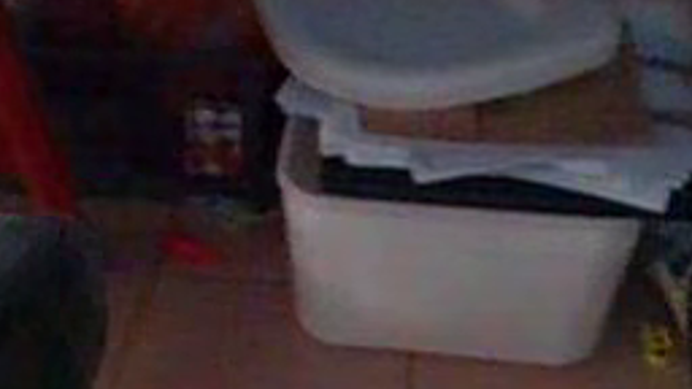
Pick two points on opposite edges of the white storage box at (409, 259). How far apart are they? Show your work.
Physical size ~ 29.5 cm
Opposite edges: (286, 222), (605, 318)
Size in pixels = sqrt((605 - 286)**2 + (318 - 222)**2) = 333 px
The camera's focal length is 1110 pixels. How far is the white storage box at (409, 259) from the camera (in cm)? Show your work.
Distance from the camera = focal length * physical size / size in pixels = 1110 * 29.5 / 333 = 98.3 cm
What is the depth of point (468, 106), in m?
0.90
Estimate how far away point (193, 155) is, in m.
1.17
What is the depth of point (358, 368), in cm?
102.9
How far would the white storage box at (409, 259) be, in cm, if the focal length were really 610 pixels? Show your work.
Distance from the camera = focal length * physical size / size in pixels = 610 * 29.5 / 333 = 54.0 cm
